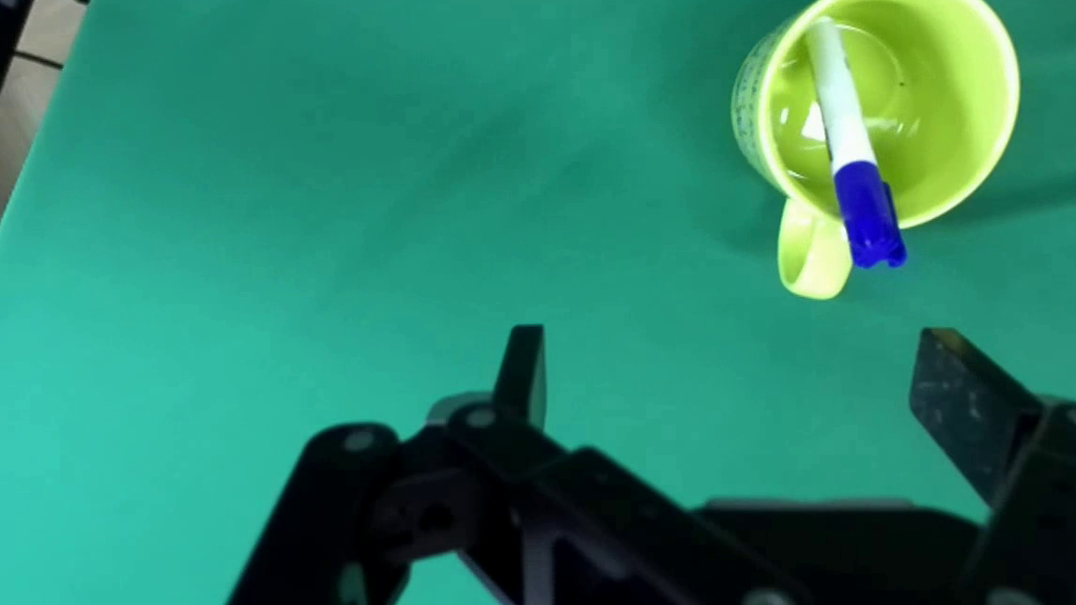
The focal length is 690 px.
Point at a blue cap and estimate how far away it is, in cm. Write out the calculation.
Location: (868, 213)
Edge pixels: (844, 222), (894, 209)
Apparent span = sqrt((894 - 844)**2 + (222 - 209)**2) = 52 px
True span ~ 1.6 cm
Depth = focal length * true span / apparent span = 690 * 1.6 / 52 = 21.2 cm
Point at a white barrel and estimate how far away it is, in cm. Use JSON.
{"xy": [837, 93], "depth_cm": 26.7}
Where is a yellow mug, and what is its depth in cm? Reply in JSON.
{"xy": [1003, 107], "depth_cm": 23.4}
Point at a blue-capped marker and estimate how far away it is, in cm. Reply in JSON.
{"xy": [849, 140], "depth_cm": 25.0}
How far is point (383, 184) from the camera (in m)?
0.35
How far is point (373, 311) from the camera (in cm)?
36.3
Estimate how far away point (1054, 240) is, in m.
0.34
